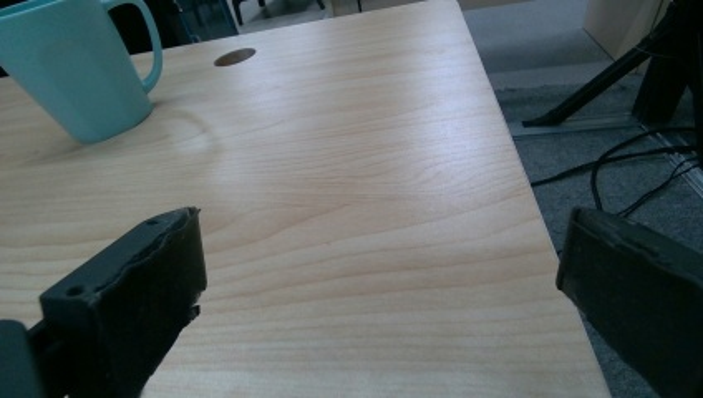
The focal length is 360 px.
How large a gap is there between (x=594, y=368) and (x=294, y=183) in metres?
0.158

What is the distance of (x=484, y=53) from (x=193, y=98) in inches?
70.55

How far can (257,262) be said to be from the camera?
16.8cm

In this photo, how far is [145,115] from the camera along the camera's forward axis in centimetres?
32.2

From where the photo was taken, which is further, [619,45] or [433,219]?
[619,45]

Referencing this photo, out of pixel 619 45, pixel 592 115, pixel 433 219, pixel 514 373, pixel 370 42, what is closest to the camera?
pixel 514 373

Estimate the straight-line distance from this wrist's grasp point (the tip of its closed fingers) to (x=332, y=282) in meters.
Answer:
0.051

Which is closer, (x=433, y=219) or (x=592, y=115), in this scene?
(x=433, y=219)

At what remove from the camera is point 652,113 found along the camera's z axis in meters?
1.178

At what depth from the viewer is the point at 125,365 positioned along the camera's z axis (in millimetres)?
61

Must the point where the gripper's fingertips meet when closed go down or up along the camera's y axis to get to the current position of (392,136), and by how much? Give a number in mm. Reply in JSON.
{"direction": "up", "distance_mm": 45}

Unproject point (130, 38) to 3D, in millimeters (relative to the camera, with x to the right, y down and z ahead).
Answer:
(-827, -599, 1340)

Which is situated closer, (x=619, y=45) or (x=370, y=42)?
(x=370, y=42)

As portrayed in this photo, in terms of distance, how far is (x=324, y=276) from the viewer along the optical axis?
0.508 feet

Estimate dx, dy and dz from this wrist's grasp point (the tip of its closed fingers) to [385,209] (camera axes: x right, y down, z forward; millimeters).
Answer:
(8, -1, 65)

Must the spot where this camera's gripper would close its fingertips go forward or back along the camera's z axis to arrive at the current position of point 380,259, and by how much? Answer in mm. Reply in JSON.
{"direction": "forward", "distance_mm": 43}

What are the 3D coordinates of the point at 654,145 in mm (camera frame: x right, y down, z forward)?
(953, -168, 1124)

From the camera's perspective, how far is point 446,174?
7.40 inches

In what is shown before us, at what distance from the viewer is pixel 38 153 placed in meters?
0.314

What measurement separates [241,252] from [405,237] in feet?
0.259

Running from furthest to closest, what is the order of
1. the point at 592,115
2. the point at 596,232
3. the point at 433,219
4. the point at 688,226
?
the point at 592,115
the point at 688,226
the point at 433,219
the point at 596,232

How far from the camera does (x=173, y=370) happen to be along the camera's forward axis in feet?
0.443

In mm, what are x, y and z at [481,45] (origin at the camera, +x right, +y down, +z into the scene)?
(682, -798, 1872)

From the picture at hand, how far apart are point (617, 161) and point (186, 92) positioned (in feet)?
4.063

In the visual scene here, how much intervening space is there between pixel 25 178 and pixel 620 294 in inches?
14.83

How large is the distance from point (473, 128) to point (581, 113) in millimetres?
1351

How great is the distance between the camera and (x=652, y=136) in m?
1.153
